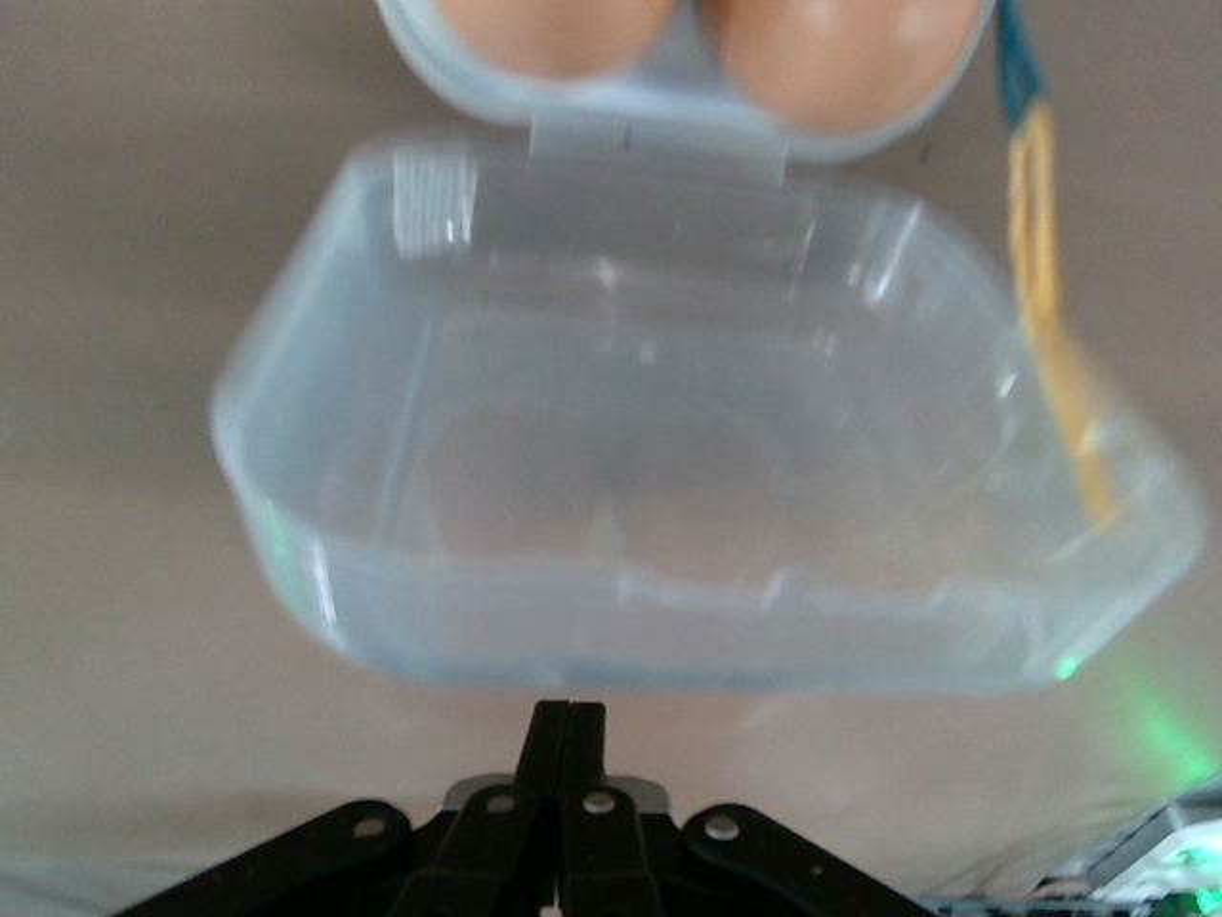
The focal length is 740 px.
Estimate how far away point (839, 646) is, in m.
0.277
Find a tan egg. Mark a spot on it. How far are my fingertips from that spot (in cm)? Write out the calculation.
Where the fingertips would meet: at (570, 746), depth ≈ 16.4 cm
Tan egg: at (825, 65), depth ≈ 12.0 cm
Ahead = object depth - fingertip depth = 12.0 - 16.4 = -4.4 cm
Right of the fingertips ≈ 4.4 cm
Down from the fingertips ≈ -12.7 cm
Distance = √(ahead² + right² + down²) = √((-4.4)² + 4.4² + (-12.7)²) = 14.1 cm
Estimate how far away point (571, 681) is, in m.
0.244
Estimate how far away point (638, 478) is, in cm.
25.2
